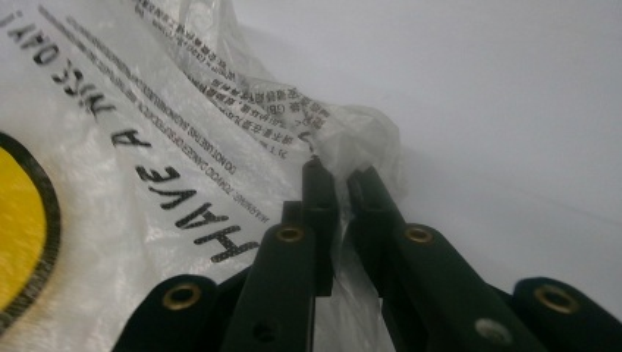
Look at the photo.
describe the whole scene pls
A black gripper is closed around a bunched-up part of a thin, see-through plastic bag. The bag has black lettering and part of a yellow shape with a black outline, and it lies on a plain white surface.
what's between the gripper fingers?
A crumpled part of the clear plastic bag is between the fingers.
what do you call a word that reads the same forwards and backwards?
It's called a palindrome, like "level".
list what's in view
A clear printed plastic bag, a black two-fingered gripper and a plain white surface.
Tell me by how much the spot at (420, 125) is farther from the camera than the bag at (147, 147).
around 2.2 cm
